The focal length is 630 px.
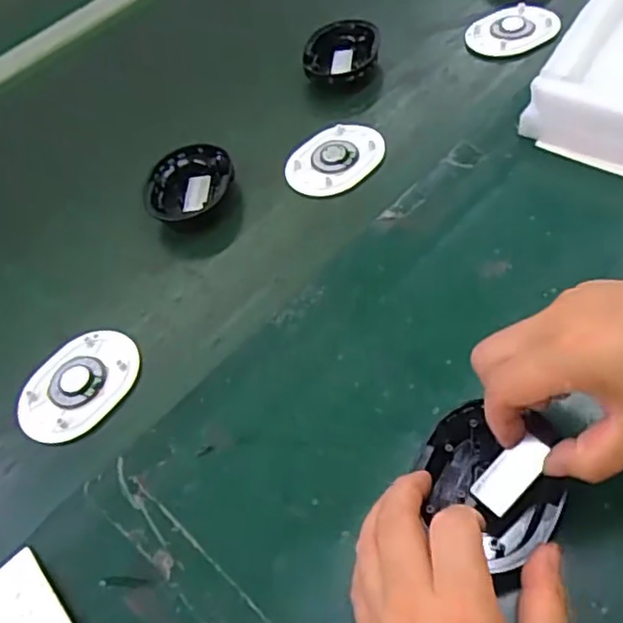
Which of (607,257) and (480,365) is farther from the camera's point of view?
(607,257)

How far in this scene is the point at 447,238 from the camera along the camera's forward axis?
449 millimetres

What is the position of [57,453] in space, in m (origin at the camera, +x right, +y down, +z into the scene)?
(-0.165, 0.093, 0.408)

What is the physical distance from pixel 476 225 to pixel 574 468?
0.699 ft

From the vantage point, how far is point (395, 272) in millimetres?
436

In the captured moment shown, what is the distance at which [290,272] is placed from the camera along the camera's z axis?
45.6cm

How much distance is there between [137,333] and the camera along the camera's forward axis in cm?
45.8

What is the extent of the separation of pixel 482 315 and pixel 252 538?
0.201 meters

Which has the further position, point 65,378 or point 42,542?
point 65,378

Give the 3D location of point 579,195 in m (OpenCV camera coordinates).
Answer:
(0.197, -0.086, 0.461)

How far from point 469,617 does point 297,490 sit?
0.136 meters

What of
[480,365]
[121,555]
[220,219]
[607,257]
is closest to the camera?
[480,365]

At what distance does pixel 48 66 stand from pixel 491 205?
54.3 centimetres

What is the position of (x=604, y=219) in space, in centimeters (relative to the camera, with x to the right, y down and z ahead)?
(20.8, -6.6, 44.5)

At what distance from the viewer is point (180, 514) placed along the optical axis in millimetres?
363

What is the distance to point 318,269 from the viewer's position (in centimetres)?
45.0

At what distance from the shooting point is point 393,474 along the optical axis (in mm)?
354

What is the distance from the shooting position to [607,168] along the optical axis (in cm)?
46.9

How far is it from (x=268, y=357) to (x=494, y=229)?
7.38 inches

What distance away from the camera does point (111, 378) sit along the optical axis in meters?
0.432

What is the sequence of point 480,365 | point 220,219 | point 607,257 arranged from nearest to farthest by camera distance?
point 480,365
point 607,257
point 220,219

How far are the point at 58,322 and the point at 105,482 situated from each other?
151mm

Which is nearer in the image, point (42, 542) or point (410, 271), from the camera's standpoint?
point (42, 542)
